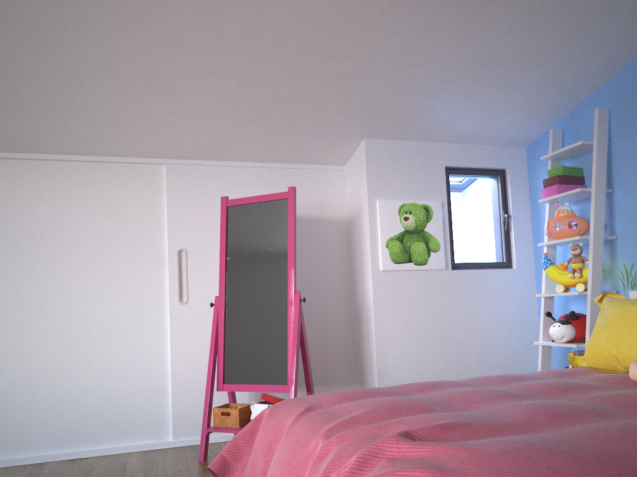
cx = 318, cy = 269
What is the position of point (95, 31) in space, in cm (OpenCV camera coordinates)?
(-95, -101, 234)

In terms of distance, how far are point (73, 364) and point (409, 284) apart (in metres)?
2.06

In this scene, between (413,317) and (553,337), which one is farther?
(413,317)

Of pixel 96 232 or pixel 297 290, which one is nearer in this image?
pixel 96 232

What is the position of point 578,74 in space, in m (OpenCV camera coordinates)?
(1.44, -1.08, 3.06)

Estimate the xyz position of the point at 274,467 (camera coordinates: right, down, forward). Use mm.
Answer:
(-141, 629, 1743)

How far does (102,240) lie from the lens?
3.30m

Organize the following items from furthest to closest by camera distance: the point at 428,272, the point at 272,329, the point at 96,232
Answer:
the point at 428,272, the point at 96,232, the point at 272,329

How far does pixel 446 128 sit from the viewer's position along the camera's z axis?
11.3ft

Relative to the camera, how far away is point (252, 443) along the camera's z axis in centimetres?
210

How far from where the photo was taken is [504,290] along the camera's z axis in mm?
3671

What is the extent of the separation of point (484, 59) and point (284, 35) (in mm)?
1060

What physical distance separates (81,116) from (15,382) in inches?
60.0

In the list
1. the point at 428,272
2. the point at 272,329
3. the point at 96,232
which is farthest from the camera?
the point at 428,272

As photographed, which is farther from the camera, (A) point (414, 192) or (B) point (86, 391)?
(A) point (414, 192)

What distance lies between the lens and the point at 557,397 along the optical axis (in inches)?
71.9

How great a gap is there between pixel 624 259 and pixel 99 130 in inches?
118

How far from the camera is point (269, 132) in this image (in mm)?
3262

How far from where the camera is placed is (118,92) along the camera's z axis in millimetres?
2750

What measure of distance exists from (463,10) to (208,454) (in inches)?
103

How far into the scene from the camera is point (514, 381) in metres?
2.20

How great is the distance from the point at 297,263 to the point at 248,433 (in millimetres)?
1657

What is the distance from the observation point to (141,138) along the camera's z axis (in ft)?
10.4
